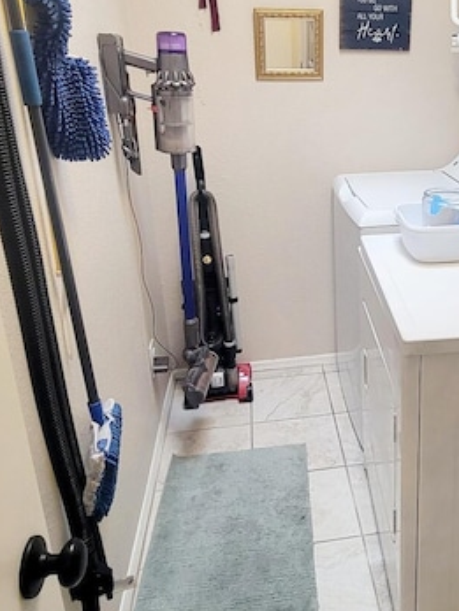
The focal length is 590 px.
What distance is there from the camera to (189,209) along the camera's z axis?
2.54 m

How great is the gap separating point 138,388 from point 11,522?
4.80 feet

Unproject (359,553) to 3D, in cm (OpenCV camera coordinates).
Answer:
(43, 77, 193)

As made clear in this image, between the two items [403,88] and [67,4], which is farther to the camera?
[403,88]

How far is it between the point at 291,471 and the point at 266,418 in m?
0.38

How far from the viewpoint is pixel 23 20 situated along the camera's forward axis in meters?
1.15

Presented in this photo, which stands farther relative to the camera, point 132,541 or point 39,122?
point 132,541

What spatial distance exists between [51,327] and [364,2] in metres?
1.96

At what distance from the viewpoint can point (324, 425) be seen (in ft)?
8.42

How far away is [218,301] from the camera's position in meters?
2.64

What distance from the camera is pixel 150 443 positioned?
2391mm

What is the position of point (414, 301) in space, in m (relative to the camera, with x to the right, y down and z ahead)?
(0.47, -0.02, 1.42)

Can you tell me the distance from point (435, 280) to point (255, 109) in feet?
4.41

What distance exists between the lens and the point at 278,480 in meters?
2.31

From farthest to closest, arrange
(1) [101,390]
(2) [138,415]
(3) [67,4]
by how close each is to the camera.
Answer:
(2) [138,415]
(1) [101,390]
(3) [67,4]

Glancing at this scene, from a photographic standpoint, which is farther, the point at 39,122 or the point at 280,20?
the point at 280,20

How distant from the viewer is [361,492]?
7.10 feet

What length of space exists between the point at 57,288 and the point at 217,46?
1511mm

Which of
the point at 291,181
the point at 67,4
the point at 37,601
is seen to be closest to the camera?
the point at 37,601

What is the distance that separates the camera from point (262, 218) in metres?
2.72

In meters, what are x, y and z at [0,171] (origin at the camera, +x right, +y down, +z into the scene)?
(-0.34, -0.22, 1.01)

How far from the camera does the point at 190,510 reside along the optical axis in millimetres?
2253

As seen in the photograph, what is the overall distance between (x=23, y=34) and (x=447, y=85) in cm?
195
